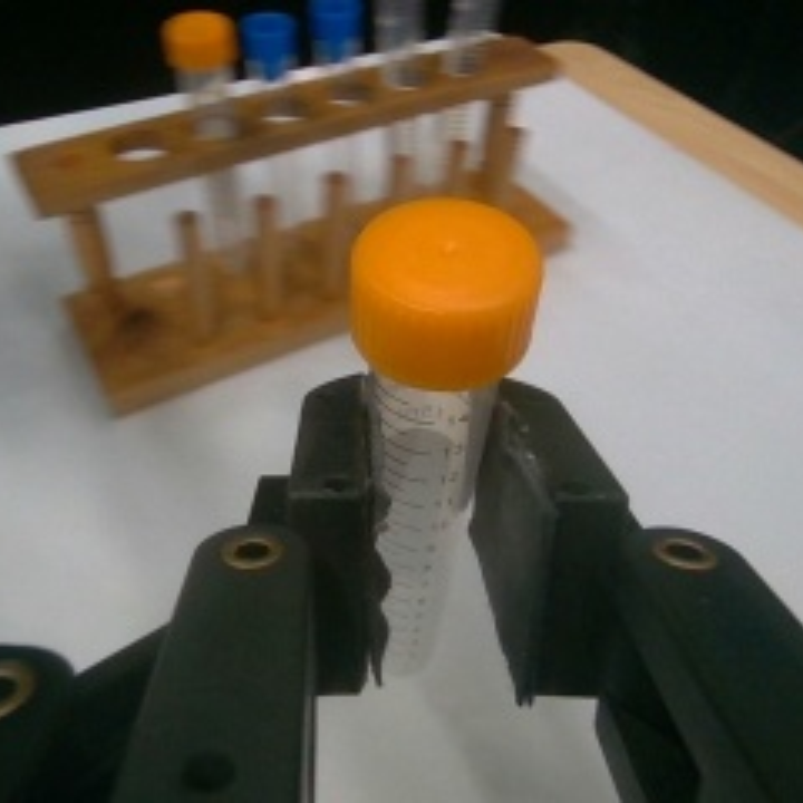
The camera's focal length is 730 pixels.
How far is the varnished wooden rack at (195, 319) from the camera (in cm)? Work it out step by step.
Actual size: about 19.6 cm
Opposite edges: (85, 277), (520, 132)
Size in the image = sqrt((520 - 85)^2 + (277 - 132)^2) = 459 px
Depth = focal length * actual size / size in the image = 730 * 19.6 / 459 = 31.2 cm
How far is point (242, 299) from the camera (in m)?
0.320
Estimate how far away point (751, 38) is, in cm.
131.6
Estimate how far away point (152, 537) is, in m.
0.256
